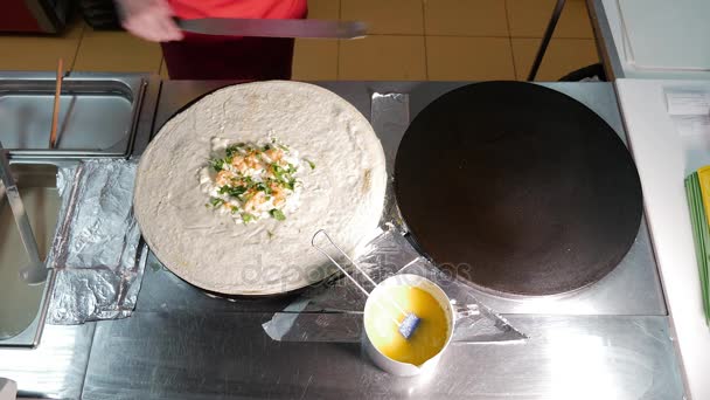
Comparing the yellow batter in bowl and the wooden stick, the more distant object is the wooden stick.
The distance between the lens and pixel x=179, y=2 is one hundred forty-three centimetres.
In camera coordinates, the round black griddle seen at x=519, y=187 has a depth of one hundred twenty-two centimetres.
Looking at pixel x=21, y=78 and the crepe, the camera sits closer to the crepe.
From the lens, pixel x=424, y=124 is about one hundred twenty-eight centimetres away.
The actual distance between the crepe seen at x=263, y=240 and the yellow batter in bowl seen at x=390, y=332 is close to twenty-four centimetres.
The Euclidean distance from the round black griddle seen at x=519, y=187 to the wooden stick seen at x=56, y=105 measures eighty-two centimetres.
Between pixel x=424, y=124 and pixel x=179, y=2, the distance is fifty-four centimetres.
